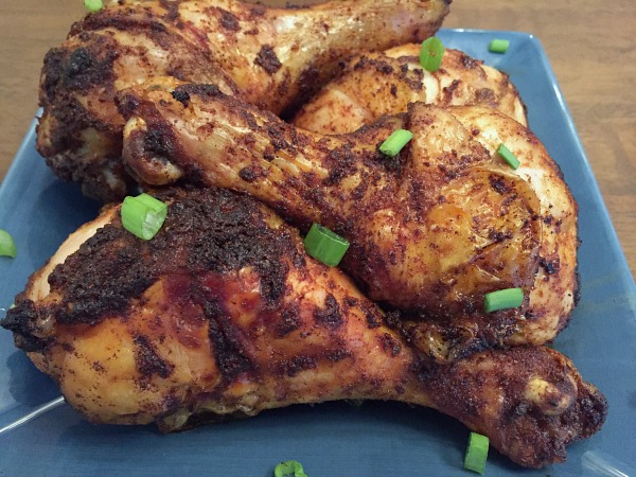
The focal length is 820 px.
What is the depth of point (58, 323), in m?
0.192
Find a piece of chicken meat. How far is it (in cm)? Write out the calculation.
Location: (390, 206)
Edges: (120, 104), (575, 272)
Apparent size = sqrt((575 - 120)^2 + (272 - 104)^2) = 485 px
Physical size: about 11.9 cm
Depth = focal length * physical size / apparent size = 820 * 11.9 / 485 = 20.1 cm
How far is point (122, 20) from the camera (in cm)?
22.8
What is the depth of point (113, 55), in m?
0.223
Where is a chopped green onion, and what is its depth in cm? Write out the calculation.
Location: (143, 215)
Edges: (122, 208), (162, 223)
Apparent size = sqrt((162 - 122)^2 + (223 - 208)^2) = 43 px
Physical size: about 1.0 cm
Depth = focal length * physical size / apparent size = 820 * 1.0 / 43 = 19.1 cm
